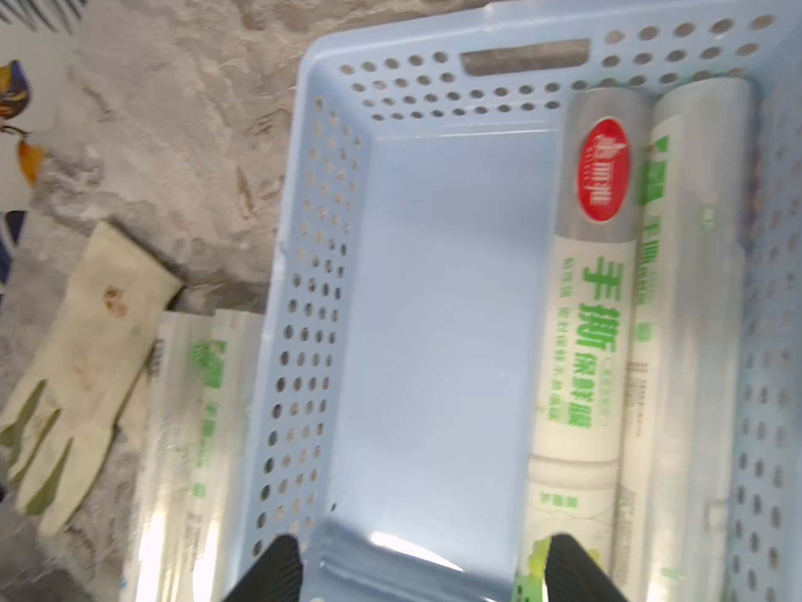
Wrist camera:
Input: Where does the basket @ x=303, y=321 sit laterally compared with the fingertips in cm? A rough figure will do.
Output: 8 cm to the left or so.
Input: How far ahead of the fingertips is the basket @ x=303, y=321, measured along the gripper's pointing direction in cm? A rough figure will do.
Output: Approx. 17 cm.
